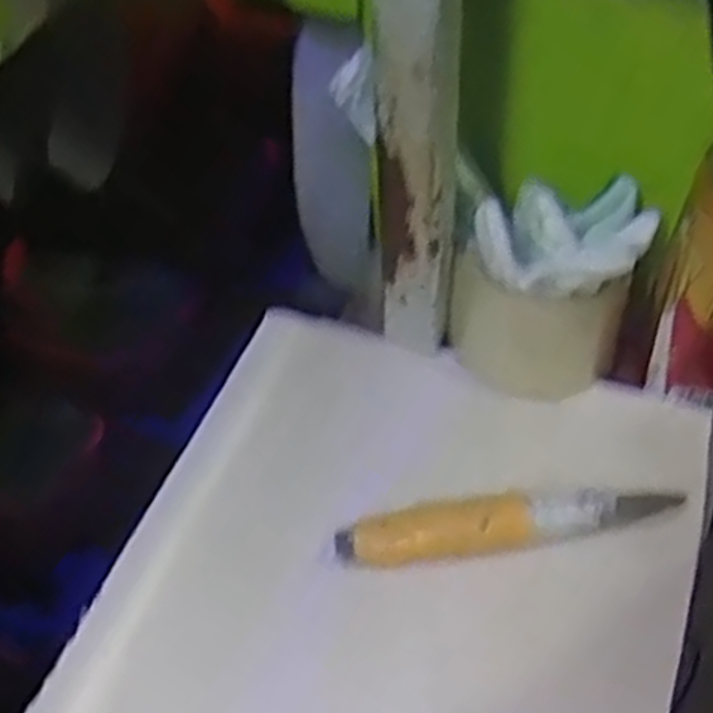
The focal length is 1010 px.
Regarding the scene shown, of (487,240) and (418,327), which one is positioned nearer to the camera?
(487,240)

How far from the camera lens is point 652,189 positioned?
0.575 m

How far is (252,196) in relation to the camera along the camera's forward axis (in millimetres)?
671

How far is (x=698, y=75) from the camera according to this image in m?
0.500

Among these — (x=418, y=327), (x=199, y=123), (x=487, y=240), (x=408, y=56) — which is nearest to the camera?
(x=408, y=56)

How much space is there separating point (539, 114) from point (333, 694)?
1.083ft

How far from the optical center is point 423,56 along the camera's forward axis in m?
0.430

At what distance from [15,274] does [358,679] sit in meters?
0.288

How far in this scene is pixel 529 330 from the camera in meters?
0.568

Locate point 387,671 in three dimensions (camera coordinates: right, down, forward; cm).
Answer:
(1.4, 14.1, 44.0)

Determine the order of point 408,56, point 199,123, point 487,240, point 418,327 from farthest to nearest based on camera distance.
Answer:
point 199,123, point 418,327, point 487,240, point 408,56

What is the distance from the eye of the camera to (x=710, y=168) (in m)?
0.473

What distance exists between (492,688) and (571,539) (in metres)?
0.082

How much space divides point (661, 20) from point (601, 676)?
308 millimetres

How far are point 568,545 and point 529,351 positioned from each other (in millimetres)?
142

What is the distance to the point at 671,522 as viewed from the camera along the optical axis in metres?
0.475

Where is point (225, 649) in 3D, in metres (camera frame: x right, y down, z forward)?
(-0.057, 0.130, 0.443)

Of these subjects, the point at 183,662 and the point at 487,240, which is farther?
the point at 487,240

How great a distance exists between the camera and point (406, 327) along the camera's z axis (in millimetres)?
553

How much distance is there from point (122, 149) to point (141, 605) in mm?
318

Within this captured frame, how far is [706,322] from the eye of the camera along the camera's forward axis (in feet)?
1.595

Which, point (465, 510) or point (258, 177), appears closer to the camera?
point (465, 510)

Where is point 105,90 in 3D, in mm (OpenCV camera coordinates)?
(-146, -155, 639)
